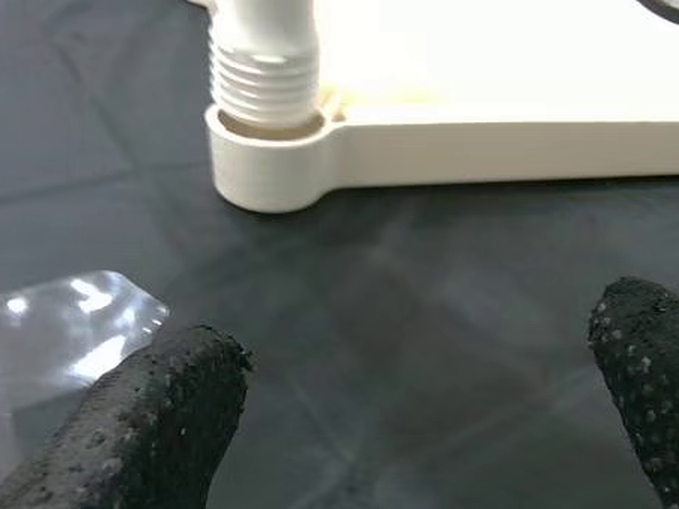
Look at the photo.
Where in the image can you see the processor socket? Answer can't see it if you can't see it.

can't see it

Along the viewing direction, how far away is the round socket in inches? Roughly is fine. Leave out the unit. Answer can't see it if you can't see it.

10

